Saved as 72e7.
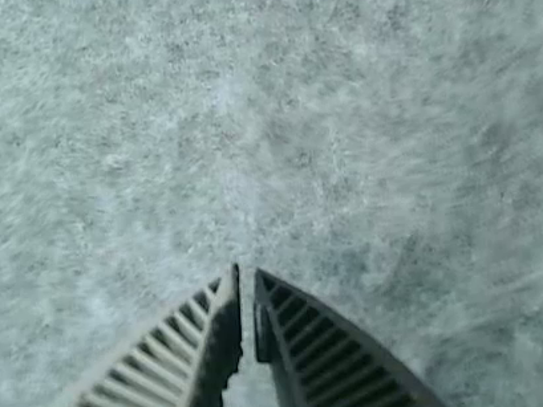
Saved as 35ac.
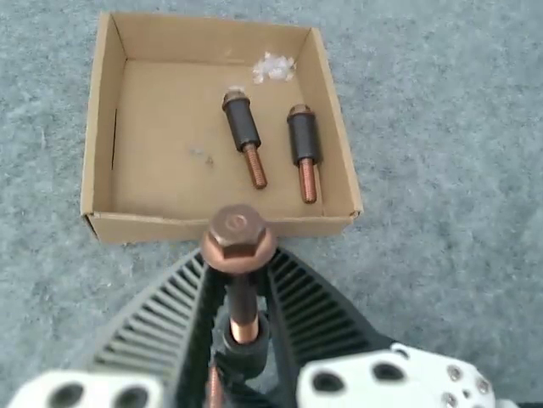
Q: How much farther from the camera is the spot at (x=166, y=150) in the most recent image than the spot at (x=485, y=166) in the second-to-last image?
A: 8.9 cm.
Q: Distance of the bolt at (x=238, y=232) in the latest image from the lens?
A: About 10.5 cm.
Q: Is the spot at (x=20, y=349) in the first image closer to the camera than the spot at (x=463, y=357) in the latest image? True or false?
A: True.
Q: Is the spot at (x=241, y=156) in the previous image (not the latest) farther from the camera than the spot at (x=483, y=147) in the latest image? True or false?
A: False.
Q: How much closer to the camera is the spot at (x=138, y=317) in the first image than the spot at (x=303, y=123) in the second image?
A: 10.1 cm.
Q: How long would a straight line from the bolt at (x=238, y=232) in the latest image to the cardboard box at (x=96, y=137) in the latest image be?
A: About 14.6 cm.
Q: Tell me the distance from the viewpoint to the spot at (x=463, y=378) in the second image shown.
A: About 13.2 cm.
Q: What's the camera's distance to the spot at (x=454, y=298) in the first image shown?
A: About 16.1 cm.
